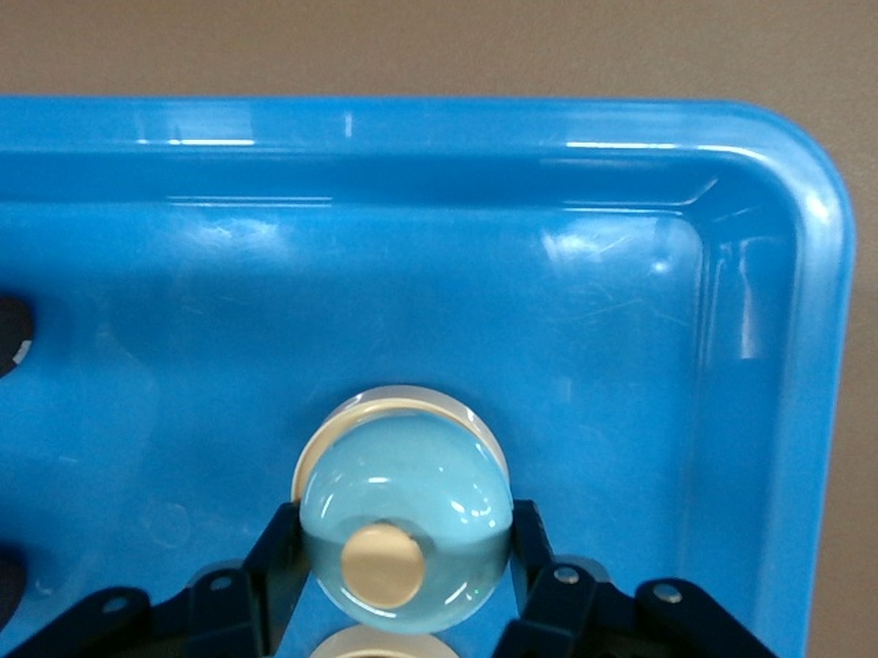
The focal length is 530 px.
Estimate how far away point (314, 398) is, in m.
0.172
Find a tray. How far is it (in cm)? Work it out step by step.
Pixel: (618, 274)
Endpoints: (8, 374), (837, 379)
Span in the image = √((837 - 8)² + (379 - 374)²) = 829 px
Actual span ≈ 25.0 cm
Depth = focal length · actual span / span in the image = 530 · 25.0 / 829 = 16.0 cm
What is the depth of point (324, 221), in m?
0.164
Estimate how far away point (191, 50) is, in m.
0.161
